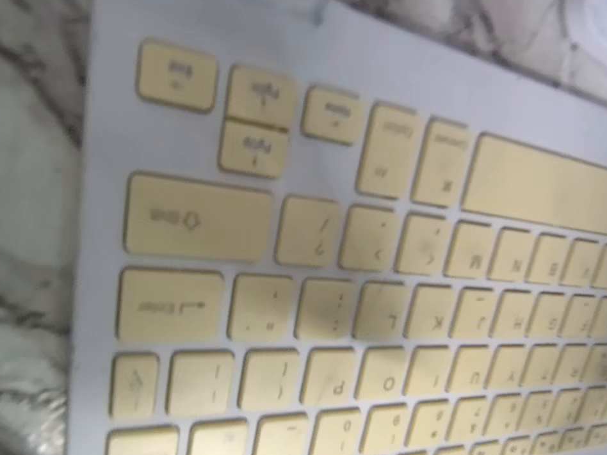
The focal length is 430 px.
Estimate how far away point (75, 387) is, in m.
0.086
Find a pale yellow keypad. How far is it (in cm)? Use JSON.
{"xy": [175, 77], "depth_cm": 7.7}
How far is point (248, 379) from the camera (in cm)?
10.1
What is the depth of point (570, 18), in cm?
10.9
